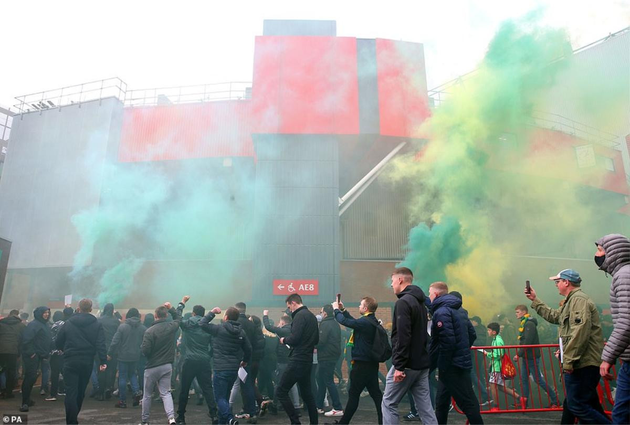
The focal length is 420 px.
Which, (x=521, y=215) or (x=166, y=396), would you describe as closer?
(x=166, y=396)

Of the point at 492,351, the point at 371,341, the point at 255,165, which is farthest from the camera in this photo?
the point at 255,165

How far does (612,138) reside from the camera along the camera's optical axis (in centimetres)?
2325

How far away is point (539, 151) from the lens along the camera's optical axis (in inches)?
729

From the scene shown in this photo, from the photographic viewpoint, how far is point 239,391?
7.48 meters

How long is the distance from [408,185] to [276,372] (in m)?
10.8

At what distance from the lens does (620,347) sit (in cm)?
347

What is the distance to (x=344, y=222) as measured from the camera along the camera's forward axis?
54.7 feet

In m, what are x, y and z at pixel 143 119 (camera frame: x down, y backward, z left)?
(-4.08, -18.45, 7.52)

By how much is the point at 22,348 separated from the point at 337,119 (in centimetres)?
1108

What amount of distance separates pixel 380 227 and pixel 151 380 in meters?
12.1

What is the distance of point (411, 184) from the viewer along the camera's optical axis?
16750 mm

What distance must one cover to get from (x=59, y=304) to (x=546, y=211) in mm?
22279

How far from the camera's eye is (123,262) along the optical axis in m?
17.6

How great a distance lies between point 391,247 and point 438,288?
1156 centimetres

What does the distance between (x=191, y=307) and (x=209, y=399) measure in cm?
1206

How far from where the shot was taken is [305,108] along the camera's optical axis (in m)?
15.0

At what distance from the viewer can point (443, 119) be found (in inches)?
582

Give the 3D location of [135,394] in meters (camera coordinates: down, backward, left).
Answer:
(3.29, -7.62, 3.25)

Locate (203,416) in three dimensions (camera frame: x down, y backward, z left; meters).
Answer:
(3.23, -6.66, 1.76)

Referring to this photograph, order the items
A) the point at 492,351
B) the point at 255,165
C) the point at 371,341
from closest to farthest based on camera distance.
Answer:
the point at 371,341
the point at 492,351
the point at 255,165

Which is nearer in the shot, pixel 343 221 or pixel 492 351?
pixel 492 351

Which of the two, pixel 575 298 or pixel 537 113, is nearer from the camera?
pixel 575 298
